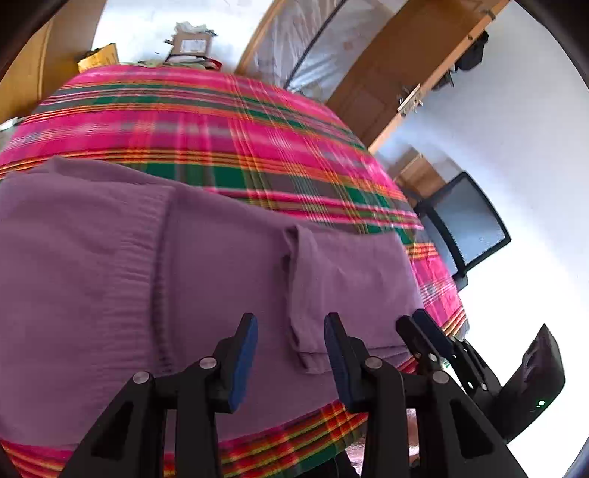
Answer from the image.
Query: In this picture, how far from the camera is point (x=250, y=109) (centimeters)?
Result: Around 37 centimeters
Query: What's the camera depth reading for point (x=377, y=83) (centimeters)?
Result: Around 107 centimeters
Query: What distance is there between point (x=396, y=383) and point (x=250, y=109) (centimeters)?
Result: Around 45 centimeters
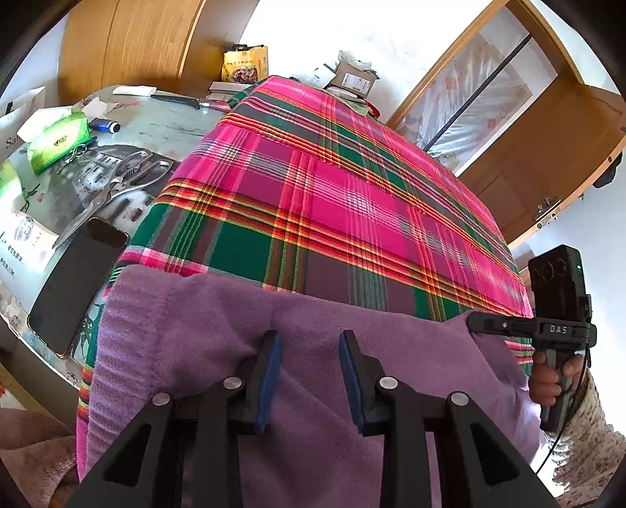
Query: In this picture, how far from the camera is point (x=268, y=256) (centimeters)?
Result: Around 16 centimeters
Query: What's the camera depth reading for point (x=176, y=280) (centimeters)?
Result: Around 9 centimeters
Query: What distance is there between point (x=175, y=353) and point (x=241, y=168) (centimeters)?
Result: Around 16 centimeters
